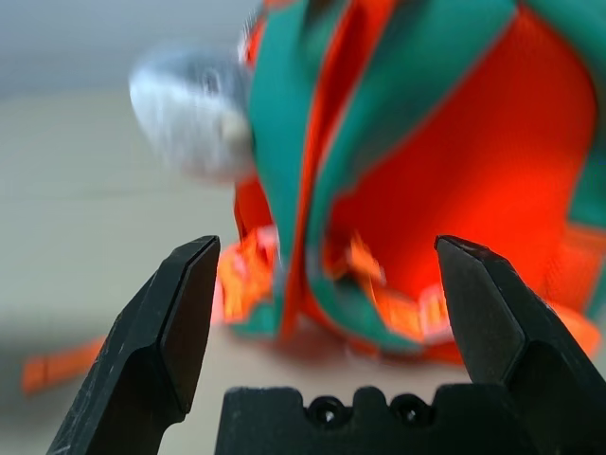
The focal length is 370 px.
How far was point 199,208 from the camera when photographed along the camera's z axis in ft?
1.541

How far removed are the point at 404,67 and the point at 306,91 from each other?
40 millimetres

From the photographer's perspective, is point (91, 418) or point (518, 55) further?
point (518, 55)

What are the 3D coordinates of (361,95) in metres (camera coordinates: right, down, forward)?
(0.025, -0.052, 0.149)

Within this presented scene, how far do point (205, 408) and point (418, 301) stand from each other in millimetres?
163

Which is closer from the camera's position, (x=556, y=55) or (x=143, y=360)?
(x=143, y=360)

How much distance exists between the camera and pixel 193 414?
0.254 meters

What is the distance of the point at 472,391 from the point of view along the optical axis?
0.206 feet

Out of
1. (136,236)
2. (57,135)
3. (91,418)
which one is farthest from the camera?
(57,135)

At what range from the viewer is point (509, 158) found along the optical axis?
0.191 m

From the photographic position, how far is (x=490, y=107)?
17.4cm

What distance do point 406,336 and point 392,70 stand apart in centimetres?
15.0

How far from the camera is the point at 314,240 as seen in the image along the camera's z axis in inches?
6.86

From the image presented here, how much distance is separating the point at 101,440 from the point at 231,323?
18.9 centimetres

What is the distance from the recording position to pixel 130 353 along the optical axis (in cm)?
7.3

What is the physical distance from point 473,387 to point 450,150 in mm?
147

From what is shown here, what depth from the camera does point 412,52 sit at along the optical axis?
0.144m

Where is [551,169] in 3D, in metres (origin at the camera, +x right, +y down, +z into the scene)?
(0.131, -0.030, 0.193)

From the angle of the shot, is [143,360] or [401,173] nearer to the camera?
[143,360]

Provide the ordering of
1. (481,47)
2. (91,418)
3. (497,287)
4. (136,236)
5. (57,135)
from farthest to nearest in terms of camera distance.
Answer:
(57,135), (136,236), (481,47), (497,287), (91,418)

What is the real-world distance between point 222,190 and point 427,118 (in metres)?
0.367

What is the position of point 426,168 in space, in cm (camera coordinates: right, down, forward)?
(6.5, -3.0, 19.1)

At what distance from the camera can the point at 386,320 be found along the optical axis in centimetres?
22.1
